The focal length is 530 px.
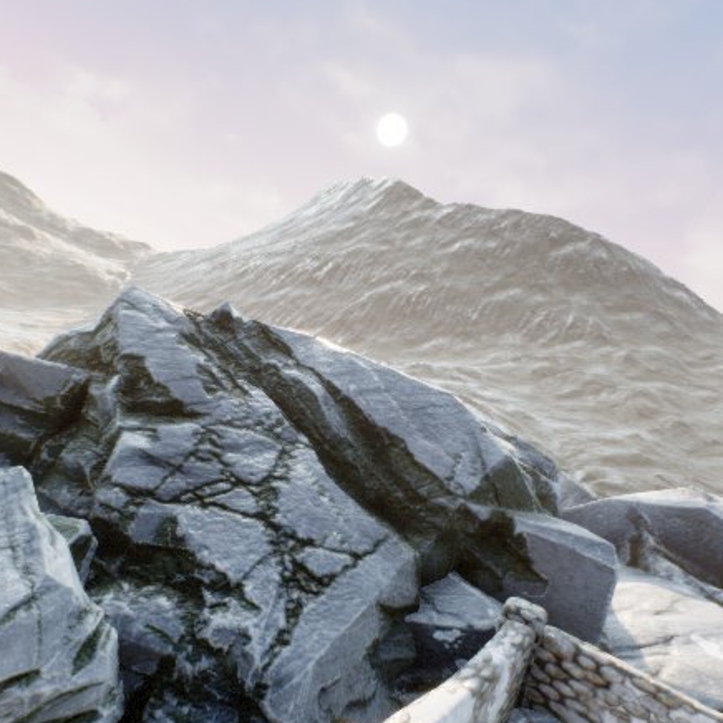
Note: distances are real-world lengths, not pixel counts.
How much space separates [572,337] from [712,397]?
61.8 feet

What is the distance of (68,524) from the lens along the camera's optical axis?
9193mm

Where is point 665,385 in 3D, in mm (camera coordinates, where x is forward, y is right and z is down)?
(63777, 35322, 2982)

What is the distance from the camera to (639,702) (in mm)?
8746

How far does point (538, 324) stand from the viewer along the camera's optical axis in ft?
258

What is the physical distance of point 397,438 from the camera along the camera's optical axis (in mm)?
13316

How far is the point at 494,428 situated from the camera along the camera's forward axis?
1611 centimetres

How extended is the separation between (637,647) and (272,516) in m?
8.47

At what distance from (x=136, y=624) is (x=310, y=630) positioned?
2691 millimetres

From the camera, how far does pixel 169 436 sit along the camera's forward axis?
11.0 m

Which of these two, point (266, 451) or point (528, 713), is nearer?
point (528, 713)

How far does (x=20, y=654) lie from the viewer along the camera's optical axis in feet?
19.2

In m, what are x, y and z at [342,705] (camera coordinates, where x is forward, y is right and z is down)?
(8.39, -0.32, 5.55)

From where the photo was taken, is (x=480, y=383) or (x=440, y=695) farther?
(x=480, y=383)

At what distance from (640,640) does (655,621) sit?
1164mm

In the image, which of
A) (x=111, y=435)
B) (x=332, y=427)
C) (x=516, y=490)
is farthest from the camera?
(x=516, y=490)

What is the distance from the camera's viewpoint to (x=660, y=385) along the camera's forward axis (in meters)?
63.5

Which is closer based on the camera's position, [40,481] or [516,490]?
[40,481]

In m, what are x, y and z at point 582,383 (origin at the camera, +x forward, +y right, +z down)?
(59.57, 24.16, 2.62)

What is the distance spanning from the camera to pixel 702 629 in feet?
40.9

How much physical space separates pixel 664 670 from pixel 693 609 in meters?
3.38

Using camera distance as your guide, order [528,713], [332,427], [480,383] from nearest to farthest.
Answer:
1. [528,713]
2. [332,427]
3. [480,383]

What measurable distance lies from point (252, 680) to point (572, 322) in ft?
257
